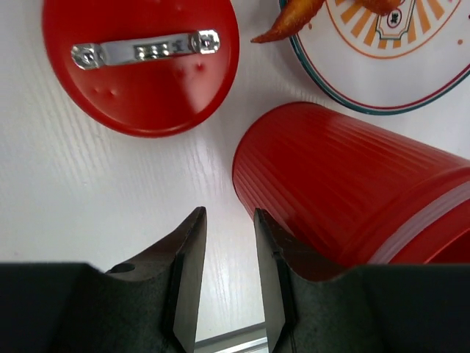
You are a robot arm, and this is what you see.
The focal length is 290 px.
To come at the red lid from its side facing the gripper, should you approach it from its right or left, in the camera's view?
Right.

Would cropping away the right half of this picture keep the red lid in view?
Yes.

